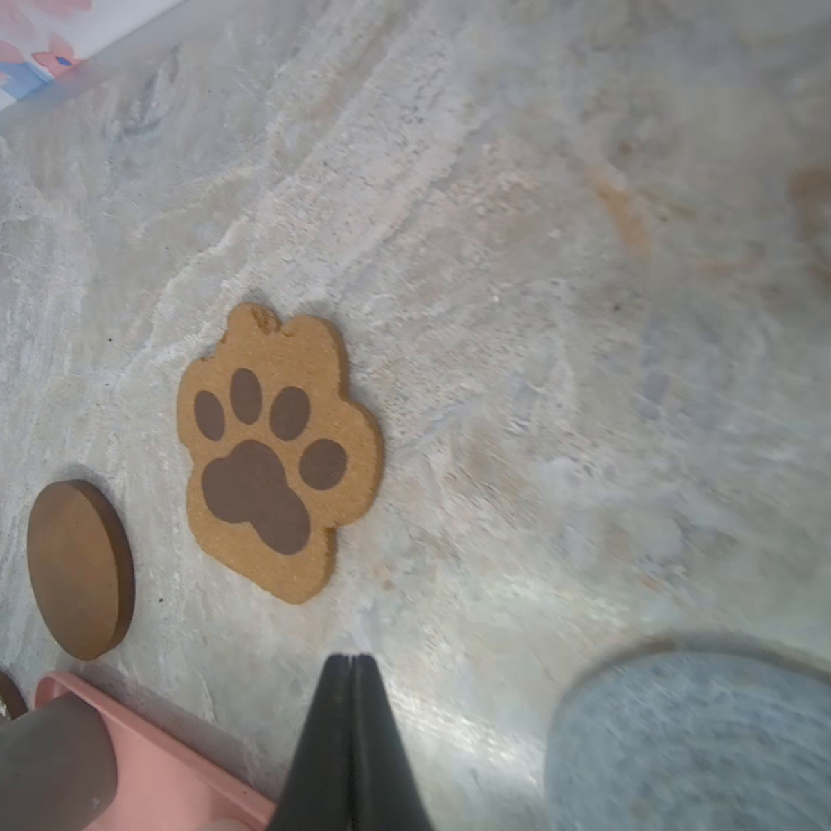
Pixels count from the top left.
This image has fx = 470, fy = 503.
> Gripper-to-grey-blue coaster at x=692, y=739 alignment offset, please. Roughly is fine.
0.10 meters right and 0.05 meters down.
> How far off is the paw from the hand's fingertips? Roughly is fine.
Looks like 0.12 meters.
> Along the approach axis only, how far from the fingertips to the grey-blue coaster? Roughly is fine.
Approx. 0.02 meters.
